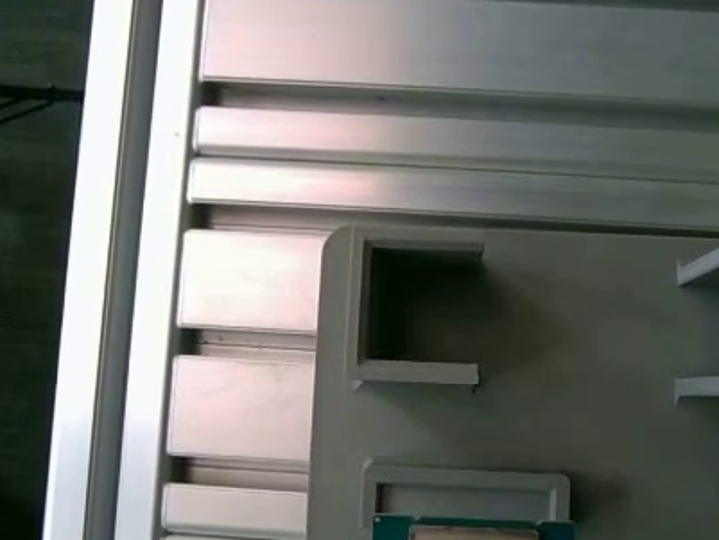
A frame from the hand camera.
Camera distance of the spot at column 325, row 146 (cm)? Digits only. 23.3
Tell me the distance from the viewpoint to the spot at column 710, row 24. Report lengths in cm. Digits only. 22.3
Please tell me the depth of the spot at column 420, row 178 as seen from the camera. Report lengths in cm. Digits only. 22.8
